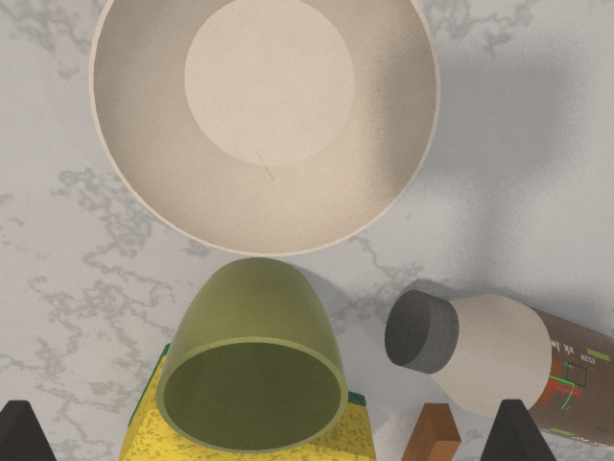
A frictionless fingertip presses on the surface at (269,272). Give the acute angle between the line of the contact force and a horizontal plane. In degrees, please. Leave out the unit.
14

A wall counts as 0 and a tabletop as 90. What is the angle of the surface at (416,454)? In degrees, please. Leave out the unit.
0

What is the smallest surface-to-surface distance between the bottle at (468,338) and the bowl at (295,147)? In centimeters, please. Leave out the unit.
4.9

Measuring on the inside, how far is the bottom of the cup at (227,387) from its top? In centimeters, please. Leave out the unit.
4.7

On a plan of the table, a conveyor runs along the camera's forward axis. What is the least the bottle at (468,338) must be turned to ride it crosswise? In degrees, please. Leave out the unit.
26

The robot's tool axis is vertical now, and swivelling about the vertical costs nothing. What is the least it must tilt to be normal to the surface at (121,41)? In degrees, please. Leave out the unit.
61

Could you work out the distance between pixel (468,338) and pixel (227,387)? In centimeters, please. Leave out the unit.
9.9

